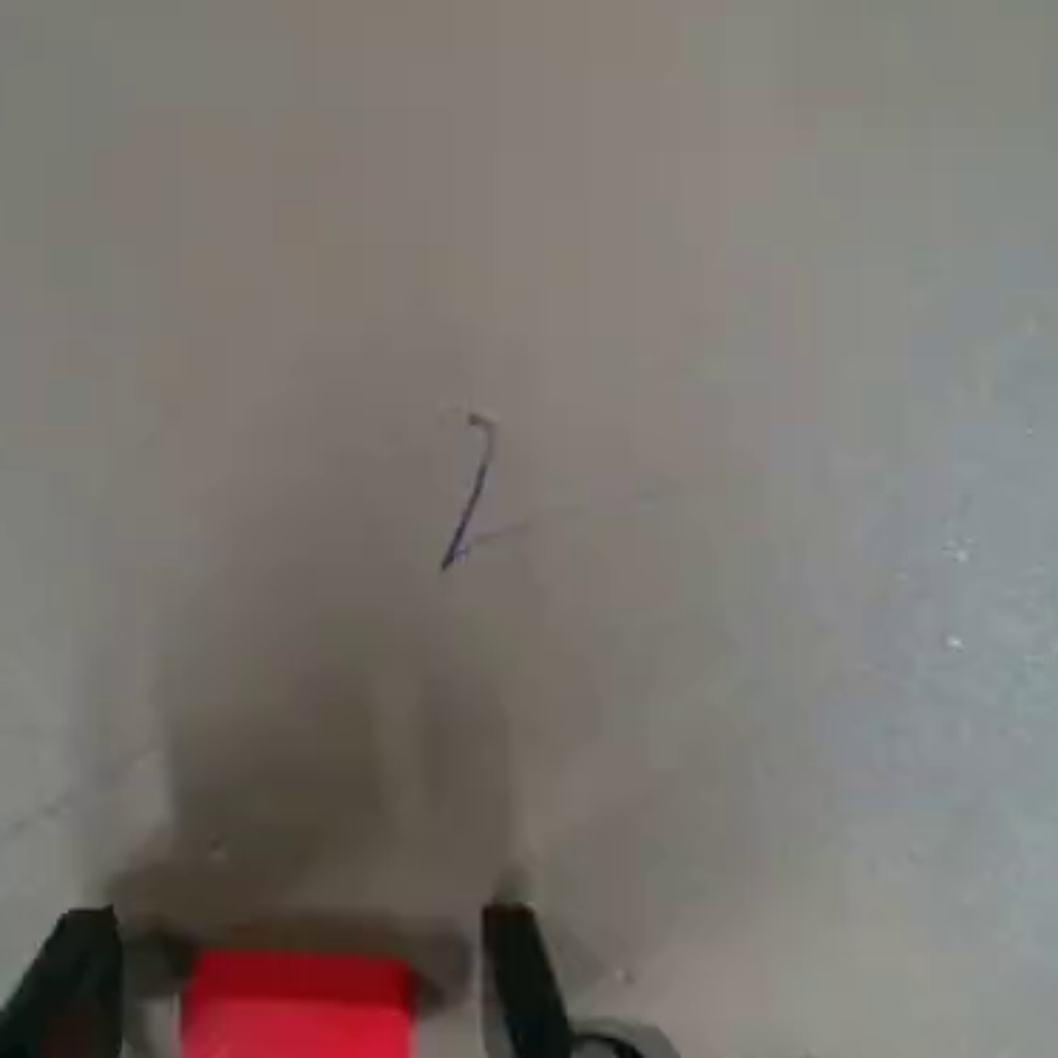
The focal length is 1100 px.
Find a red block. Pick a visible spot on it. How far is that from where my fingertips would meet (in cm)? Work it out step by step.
Where the fingertips would meet: pixel (306, 951), depth ~ 15.6 cm
Red block: pixel (279, 1014), depth ~ 14.9 cm
Forward = object depth - fingertip depth = 14.9 - 15.6 = -0.7 cm
Right of the fingertips ~ -0.3 cm
Down from the fingertips ~ 0.6 cm
Straight-line distance = sqrt(forward**2 + right**2 + down**2) = sqrt((-0.7)**2 + (-0.3)**2 + 0.6**2) = 1.0 cm
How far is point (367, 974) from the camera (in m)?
0.153
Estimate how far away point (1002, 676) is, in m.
0.142
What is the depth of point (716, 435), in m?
0.139
